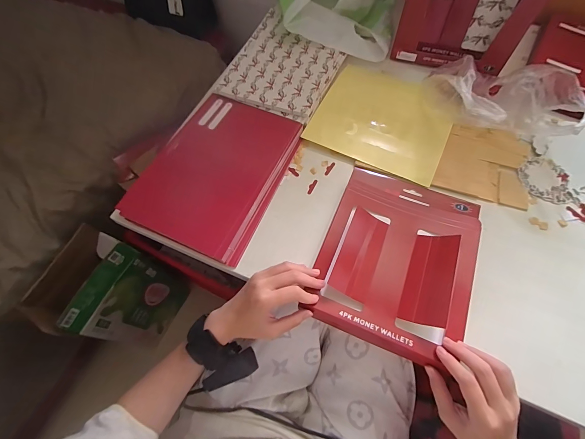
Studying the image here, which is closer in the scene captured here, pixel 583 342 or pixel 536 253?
pixel 583 342

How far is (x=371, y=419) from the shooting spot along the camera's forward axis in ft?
1.24

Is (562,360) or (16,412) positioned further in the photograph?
(16,412)

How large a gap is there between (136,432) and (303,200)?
36.7 centimetres

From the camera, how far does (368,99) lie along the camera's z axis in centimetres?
53.6

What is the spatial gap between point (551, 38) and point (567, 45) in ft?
0.10

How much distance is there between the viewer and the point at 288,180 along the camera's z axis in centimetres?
46.7

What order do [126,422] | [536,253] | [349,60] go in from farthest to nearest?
[349,60] → [536,253] → [126,422]

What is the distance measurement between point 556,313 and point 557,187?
0.626ft

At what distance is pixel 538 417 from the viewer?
0.48 meters

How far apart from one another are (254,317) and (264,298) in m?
0.03

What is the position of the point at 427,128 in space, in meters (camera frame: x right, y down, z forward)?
(0.228, -0.153, 0.492)

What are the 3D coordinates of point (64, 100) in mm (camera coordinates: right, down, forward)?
(-530, -275, 676)

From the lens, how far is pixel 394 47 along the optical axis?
552mm

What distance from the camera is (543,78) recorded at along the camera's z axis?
43.3cm

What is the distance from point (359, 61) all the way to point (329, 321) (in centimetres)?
49.2

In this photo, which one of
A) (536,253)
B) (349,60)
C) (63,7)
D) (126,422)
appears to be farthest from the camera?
(63,7)

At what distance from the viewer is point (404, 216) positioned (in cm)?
43.3

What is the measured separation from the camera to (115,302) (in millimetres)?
618

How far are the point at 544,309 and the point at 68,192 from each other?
33.13 inches

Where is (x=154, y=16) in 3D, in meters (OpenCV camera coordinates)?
(-0.411, -0.605, 0.866)

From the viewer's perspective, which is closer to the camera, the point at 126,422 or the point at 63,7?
the point at 126,422

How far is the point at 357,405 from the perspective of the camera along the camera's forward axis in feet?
1.27
